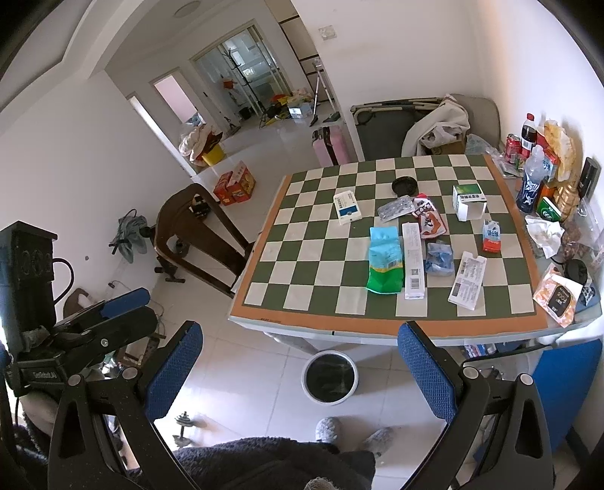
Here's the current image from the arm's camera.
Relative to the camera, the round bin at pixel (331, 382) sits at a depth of 1.005m.
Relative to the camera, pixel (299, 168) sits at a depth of 2.376m.
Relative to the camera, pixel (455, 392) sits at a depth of 0.053m.
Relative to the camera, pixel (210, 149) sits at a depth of 3.378m.
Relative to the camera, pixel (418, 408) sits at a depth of 0.834m.
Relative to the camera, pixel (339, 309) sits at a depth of 0.556m.
